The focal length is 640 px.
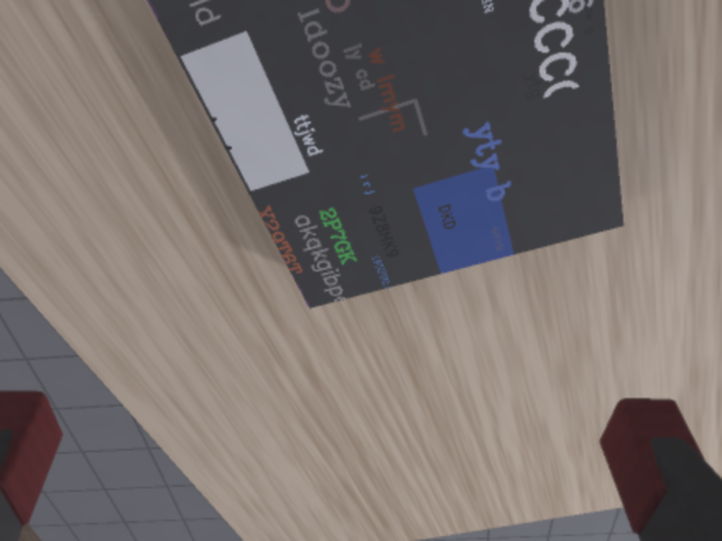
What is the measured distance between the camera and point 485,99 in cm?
23.3

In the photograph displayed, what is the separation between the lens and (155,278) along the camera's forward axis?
31.4 cm

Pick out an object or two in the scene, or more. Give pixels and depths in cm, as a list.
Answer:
- box (408, 78): 22.7 cm

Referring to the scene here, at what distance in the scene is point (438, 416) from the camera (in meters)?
0.39

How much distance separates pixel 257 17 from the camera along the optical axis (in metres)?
0.21

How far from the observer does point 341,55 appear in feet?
0.72

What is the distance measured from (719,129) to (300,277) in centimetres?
18.5

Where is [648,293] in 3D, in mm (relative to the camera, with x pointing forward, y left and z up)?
(329, -144, -12)

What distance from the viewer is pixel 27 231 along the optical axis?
0.29 m

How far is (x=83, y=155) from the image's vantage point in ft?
0.88

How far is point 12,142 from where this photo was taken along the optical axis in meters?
0.26

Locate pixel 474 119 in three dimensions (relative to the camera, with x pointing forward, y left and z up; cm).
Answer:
(23.8, -4.1, 5.6)

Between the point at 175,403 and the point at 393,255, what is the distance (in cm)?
18.1
